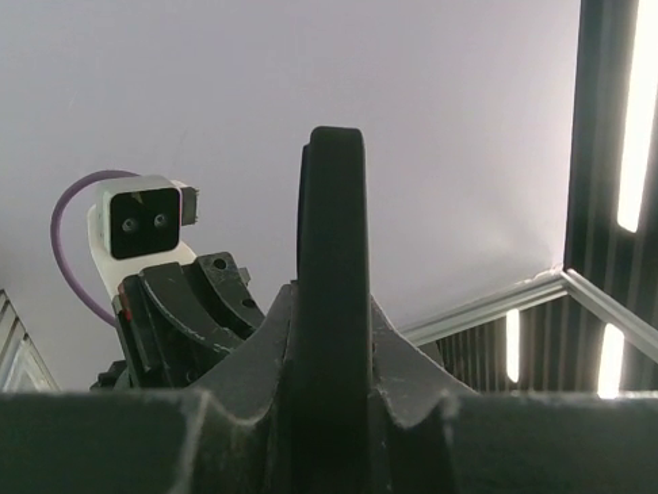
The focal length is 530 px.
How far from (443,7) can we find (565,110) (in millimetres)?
293

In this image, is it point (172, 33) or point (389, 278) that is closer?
point (172, 33)

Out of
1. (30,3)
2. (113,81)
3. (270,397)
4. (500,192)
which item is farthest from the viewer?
(500,192)

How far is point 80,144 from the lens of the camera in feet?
2.189

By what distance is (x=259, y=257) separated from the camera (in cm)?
82.1

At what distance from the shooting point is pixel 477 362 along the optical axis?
14.142 feet

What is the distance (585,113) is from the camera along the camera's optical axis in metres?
2.485

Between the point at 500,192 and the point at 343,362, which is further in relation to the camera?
the point at 500,192

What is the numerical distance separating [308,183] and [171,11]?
616mm

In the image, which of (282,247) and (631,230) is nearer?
(282,247)

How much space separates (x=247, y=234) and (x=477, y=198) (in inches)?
15.36

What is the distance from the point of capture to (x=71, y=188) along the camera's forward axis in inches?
26.40

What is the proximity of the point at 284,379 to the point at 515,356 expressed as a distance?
4213 millimetres

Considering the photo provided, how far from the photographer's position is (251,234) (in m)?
0.797

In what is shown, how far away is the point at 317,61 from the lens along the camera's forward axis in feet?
2.311

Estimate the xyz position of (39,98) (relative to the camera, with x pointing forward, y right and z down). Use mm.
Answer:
(630, -347, -179)

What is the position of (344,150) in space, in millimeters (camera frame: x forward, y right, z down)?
(111, 3, -20)

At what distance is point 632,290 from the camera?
250.9cm

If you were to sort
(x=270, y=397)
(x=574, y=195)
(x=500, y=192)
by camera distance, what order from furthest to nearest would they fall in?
(x=574, y=195)
(x=500, y=192)
(x=270, y=397)

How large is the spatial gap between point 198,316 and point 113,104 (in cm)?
49.1

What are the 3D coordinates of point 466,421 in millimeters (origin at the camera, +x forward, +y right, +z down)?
(33, 8, 11)

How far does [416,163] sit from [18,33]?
21.67 inches

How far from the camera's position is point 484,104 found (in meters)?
0.808
